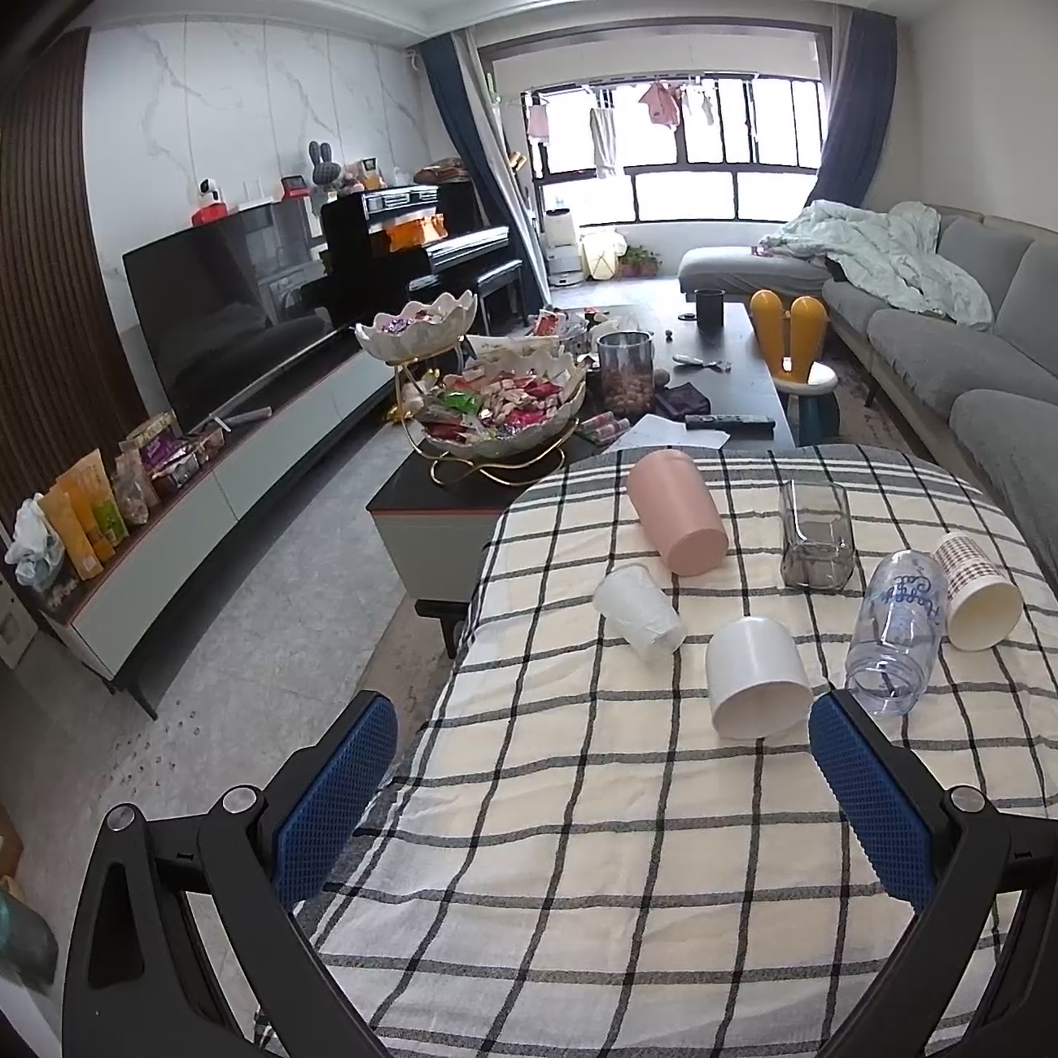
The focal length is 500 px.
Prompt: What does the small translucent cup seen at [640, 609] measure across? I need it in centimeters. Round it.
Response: 5 cm.

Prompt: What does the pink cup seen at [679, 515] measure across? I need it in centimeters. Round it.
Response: 7 cm.

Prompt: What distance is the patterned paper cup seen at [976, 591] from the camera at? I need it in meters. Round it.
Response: 0.30 m.

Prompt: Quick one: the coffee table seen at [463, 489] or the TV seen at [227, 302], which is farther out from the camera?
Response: The TV.

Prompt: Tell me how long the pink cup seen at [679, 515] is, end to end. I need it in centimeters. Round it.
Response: 12 cm.

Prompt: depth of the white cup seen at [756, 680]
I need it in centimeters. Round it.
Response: 28 cm.

